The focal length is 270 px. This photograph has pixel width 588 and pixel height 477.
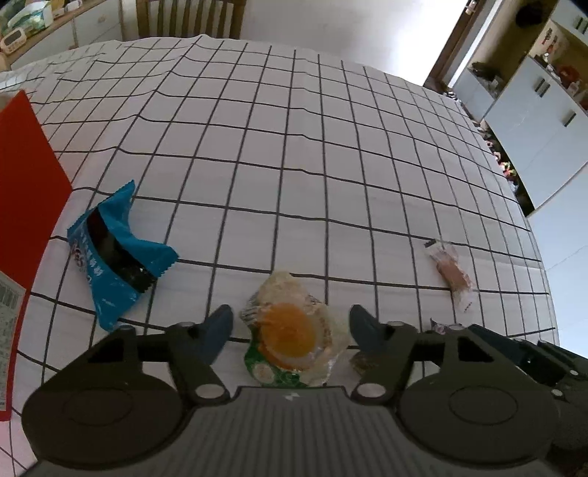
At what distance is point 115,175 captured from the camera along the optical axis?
0.627 ft

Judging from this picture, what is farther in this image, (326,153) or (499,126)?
(499,126)

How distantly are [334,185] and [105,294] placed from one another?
191 mm

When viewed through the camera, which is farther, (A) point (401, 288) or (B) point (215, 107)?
(B) point (215, 107)

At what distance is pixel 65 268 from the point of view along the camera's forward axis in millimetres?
148

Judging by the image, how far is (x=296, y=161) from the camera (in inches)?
9.16

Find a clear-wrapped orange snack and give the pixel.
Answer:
[291, 336]

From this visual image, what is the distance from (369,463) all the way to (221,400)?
0.118 ft

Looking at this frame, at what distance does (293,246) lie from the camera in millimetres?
193

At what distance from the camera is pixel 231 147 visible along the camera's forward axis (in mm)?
227

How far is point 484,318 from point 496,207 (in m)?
0.162

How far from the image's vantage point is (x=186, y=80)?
0.876 ft

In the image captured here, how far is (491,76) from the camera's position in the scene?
168.9cm

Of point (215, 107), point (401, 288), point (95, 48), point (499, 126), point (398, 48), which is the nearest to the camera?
point (401, 288)

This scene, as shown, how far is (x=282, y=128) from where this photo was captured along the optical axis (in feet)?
0.822

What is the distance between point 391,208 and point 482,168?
0.691ft

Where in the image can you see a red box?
[25, 177]

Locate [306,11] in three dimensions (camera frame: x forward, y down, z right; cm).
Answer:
(71.9, -83.3, 5.6)

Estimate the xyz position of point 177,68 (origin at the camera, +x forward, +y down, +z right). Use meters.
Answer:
(0.277, -0.225, -0.144)

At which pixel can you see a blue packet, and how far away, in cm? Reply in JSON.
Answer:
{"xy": [110, 257], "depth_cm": 12.8}
